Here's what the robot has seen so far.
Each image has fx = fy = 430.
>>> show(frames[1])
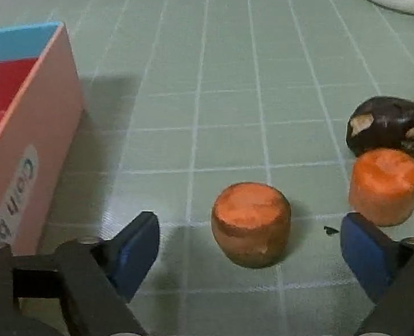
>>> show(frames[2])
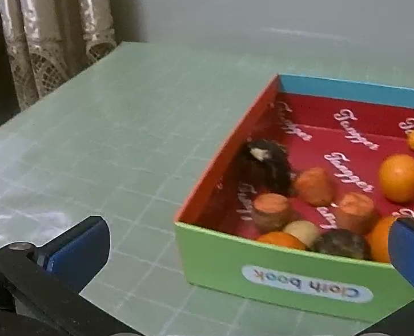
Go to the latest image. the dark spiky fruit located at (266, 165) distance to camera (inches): 13
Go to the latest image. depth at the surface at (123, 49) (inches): 27
